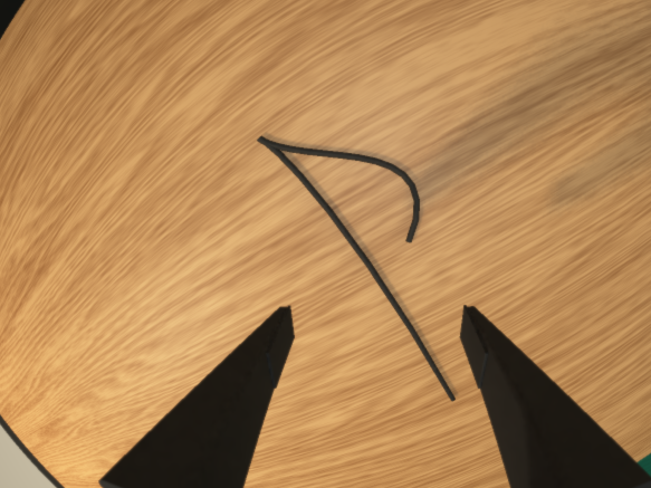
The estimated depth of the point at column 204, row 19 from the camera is 6 in.
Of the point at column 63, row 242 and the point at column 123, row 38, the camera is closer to the point at column 123, row 38.
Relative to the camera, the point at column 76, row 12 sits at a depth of 6 in.
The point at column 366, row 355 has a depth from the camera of 8 in.
